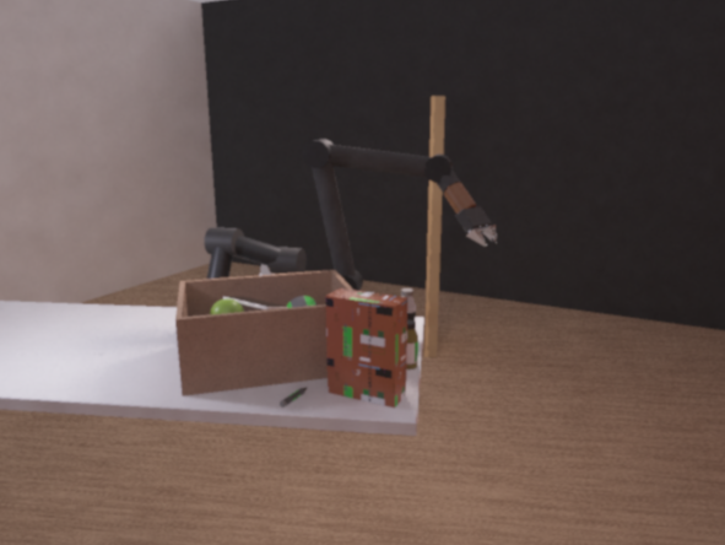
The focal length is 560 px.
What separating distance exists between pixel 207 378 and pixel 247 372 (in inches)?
3.21

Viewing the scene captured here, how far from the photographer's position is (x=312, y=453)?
8.024 ft

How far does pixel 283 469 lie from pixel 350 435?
0.38 m

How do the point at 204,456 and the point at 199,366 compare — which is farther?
the point at 204,456

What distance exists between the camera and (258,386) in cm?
122.2

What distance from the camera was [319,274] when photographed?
1500 millimetres

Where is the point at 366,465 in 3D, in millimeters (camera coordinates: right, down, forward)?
(15, 812, 2356)

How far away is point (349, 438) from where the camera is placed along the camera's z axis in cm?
255.8

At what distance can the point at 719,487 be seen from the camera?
2.20 meters

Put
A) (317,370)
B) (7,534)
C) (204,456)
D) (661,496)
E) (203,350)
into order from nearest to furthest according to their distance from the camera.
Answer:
(203,350), (317,370), (7,534), (661,496), (204,456)

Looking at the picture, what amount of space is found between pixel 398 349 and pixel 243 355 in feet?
1.10

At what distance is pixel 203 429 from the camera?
8.684 ft

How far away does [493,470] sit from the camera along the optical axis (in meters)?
2.32

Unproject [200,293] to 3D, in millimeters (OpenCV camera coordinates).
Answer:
(-412, 56, 1428)

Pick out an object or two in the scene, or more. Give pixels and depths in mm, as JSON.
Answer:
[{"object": "box", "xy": [367, 346], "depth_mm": 1122}]

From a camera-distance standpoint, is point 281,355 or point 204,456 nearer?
point 281,355

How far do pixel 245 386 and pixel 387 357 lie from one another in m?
0.33

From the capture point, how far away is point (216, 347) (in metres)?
1.18
